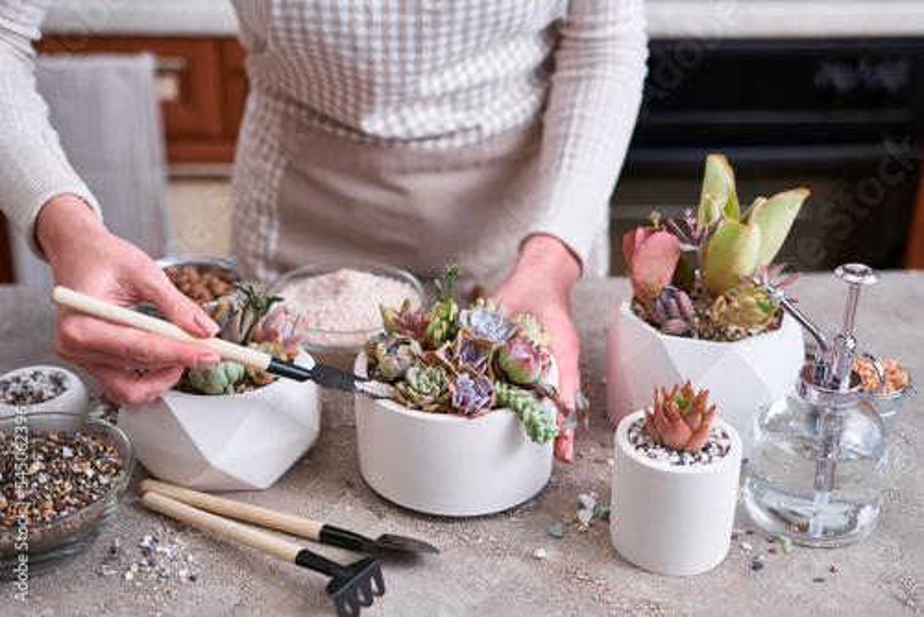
What distance separates the white round planter near (226, 435) from the camera, in mm? Leave out the unit.
932
Determine the additional camera distance of the point at (389, 215) over the glass spray bottle near (819, 442). Give it in mm. Leave out the unit.
385
The point at (706, 475) is how far from the glass spray bottle near (819, 442), in mm? Leave out the unit.
89
How far from the camera would you say the succulent arrangement near (468, 361) is, in mm? Leave out the unit.
916
Estimate the camera's range to the point at (784, 414). Give it in mm. Leave out the unit.
918
Along the viewing direction, how far away is the point at (706, 475), in mm? Leave out the unit.
863
I need the actual distance from the white round planter near (226, 435) to the succulent arrangement near (468, 361), not the on-screen one. Give it in mm. Leave out the unit.
160
